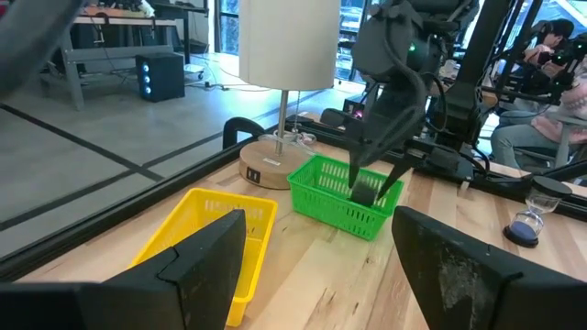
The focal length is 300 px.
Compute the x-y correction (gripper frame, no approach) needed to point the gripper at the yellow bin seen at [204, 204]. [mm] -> 124 mm left, 115 mm down
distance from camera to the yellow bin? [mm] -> 373 mm
